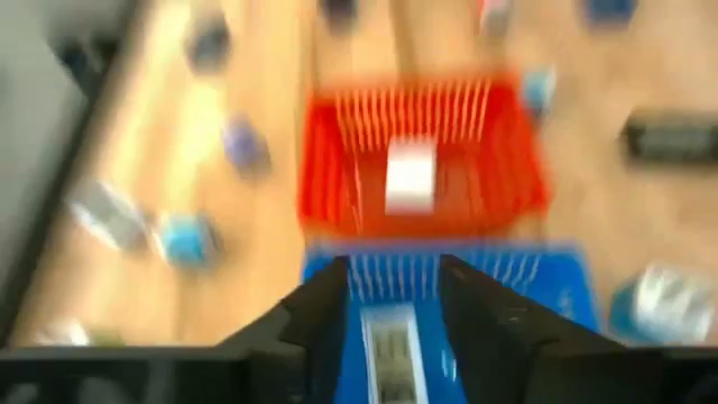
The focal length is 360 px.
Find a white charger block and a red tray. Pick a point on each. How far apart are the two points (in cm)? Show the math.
White charger block: at (412, 155), depth ≈ 27.4 cm
Red tray: at (465, 112), depth ≈ 28.2 cm
Gap in the image plane ≈ 5.4 cm
Depth gap = 28.2 − 27.4 = 0.8 cm
Total distance = √(gap in the image plane² + depth gap²) = √(5.4² + 0.8²) = 5.5 cm
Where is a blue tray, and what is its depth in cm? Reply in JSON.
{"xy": [393, 278], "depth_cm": 22.8}
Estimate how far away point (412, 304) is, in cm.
24.7
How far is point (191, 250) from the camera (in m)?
0.266
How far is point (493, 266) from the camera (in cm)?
20.9
